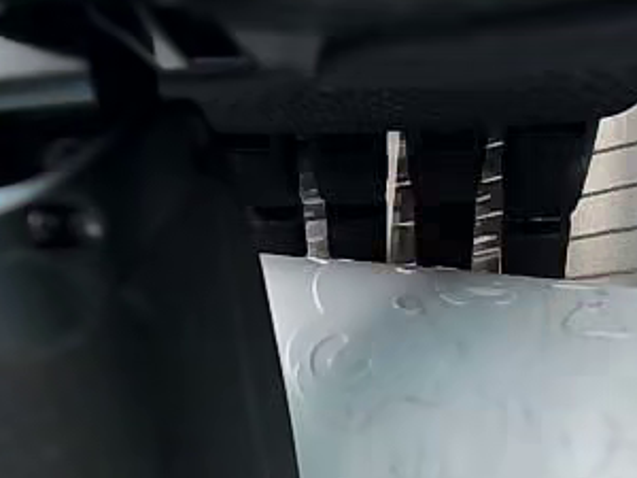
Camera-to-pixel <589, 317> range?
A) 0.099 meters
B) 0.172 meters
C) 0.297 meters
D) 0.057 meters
A
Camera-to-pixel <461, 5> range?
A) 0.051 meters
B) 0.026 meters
A
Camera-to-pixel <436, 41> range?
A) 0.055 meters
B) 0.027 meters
A
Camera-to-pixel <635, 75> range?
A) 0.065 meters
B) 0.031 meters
A
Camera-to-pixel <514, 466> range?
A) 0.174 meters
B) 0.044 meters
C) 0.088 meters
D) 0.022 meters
C
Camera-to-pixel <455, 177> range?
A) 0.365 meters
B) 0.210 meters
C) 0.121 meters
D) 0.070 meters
C
